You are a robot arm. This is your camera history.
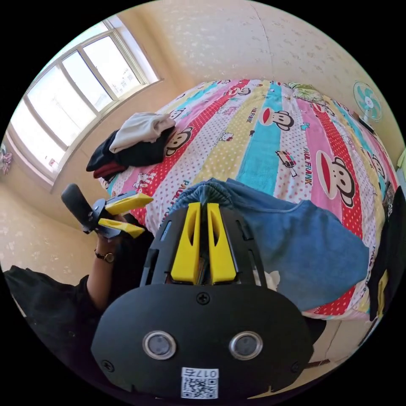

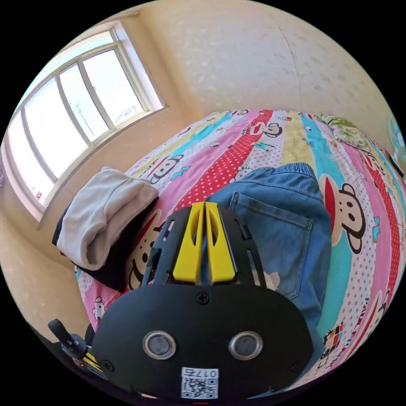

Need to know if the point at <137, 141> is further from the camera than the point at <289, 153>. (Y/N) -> Y.
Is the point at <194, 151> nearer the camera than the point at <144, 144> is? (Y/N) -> Y.
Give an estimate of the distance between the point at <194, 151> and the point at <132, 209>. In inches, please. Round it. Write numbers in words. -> Fifteen inches.
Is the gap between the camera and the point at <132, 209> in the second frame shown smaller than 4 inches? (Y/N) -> N.
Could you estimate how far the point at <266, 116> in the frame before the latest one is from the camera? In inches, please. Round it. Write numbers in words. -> Fifteen inches.
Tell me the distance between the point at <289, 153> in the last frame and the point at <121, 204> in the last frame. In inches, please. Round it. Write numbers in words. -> Nineteen inches.
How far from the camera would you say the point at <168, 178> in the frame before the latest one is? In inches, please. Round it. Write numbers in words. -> Fourteen inches.
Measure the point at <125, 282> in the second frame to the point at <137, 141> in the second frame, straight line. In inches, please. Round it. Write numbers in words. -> Forty-five inches.
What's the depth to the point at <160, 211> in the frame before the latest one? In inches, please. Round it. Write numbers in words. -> Twelve inches.
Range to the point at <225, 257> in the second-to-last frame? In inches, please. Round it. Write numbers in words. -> Three inches.
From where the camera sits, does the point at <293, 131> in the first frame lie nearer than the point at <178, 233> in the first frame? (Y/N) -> N.
